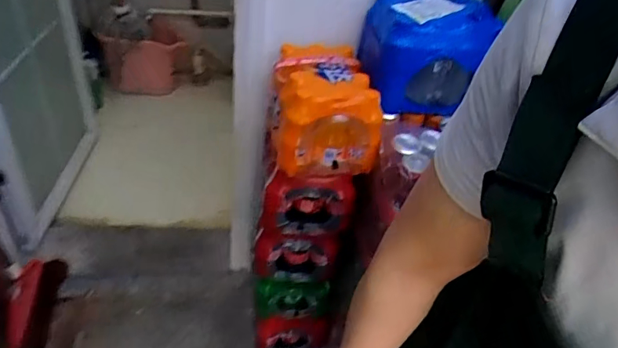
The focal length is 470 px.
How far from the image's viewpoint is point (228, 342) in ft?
4.260

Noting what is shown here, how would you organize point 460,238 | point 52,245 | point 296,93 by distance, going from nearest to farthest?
point 460,238
point 296,93
point 52,245

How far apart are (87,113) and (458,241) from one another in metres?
1.701

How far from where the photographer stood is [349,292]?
123.2 centimetres

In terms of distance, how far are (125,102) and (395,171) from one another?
1580 mm

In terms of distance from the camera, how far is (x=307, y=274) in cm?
109.3

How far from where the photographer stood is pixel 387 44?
0.887m

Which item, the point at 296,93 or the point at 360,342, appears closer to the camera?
the point at 360,342

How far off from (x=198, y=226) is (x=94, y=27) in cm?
99.3

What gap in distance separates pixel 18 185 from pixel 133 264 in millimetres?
394

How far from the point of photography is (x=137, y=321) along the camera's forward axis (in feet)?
4.315

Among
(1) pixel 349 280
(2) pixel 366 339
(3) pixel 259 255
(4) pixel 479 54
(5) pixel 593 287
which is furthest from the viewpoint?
(1) pixel 349 280

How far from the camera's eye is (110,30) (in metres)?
2.027

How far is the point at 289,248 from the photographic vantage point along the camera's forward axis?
1.020m

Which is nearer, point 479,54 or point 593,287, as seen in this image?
point 593,287

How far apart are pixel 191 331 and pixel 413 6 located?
101.5 centimetres

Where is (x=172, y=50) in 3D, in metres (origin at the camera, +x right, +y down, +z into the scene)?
(-0.636, -0.577, 2.175)

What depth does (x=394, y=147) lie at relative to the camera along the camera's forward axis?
0.859 meters

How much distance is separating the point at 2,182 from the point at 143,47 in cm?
112.5

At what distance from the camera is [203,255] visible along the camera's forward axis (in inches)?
59.13

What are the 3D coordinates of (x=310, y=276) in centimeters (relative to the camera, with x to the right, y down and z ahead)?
(0.3, 24.2, 110.2)

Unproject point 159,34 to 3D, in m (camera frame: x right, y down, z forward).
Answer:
(-0.786, -0.732, 2.449)

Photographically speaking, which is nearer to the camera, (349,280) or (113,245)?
(349,280)
